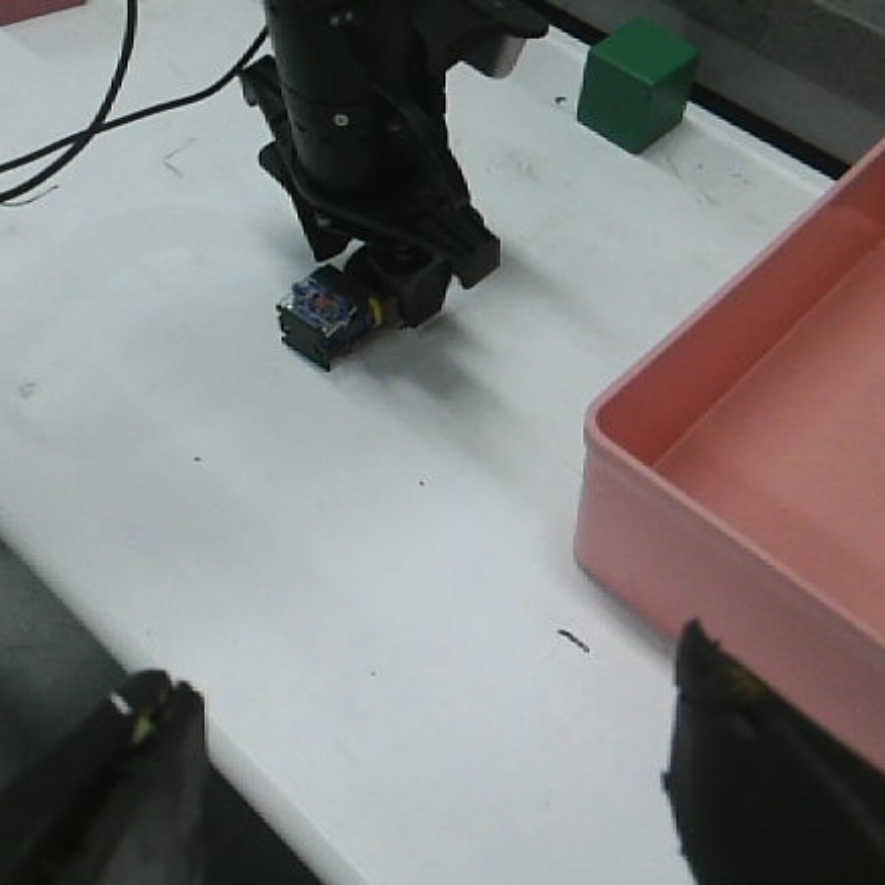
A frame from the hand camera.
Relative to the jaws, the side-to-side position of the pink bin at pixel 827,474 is 0.190 meters right.
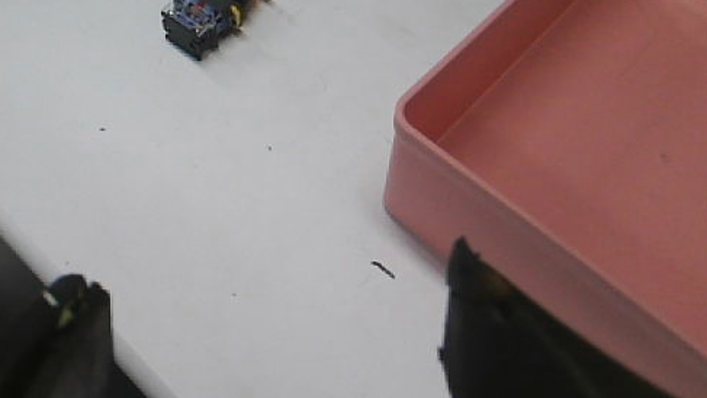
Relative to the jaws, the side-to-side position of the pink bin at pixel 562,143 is 0.185 meters right.
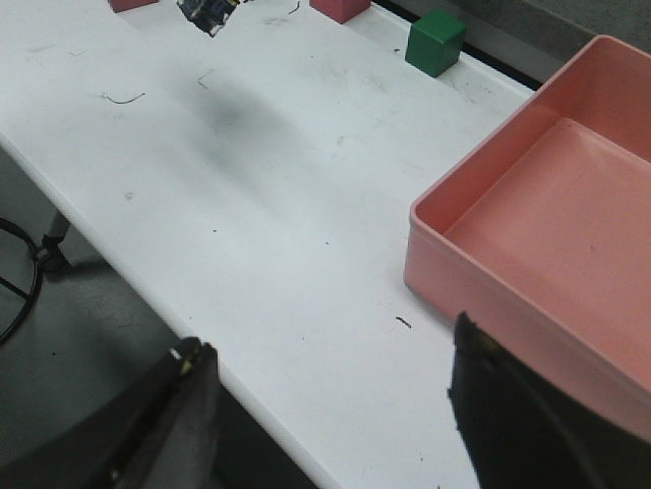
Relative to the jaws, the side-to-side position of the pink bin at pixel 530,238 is 0.191 meters right.
